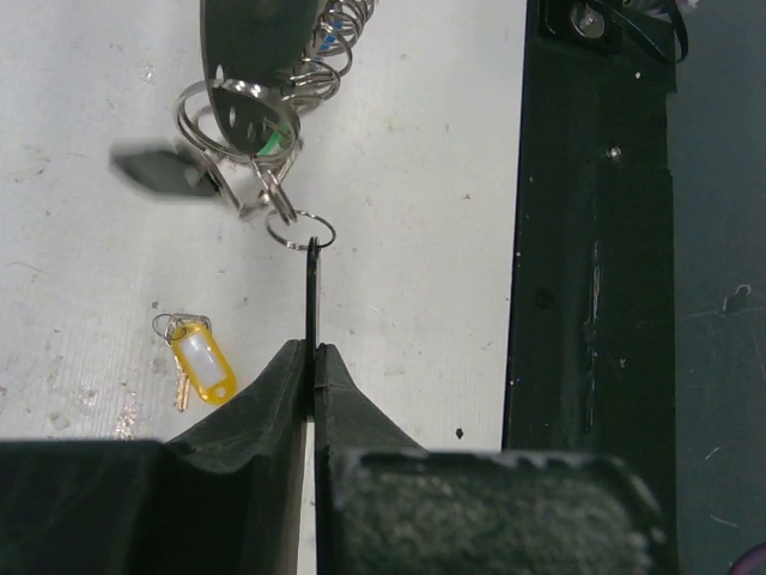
On screen, is the black base bar at x=581, y=240 positioned down or up compared with the yellow-tagged key at x=201, y=359?
Answer: up
I'm trying to figure out the layout here. Is the yellow-tagged key at x=201, y=359 on the left or the right of the black base bar at x=581, y=240 in the photo?
Answer: left
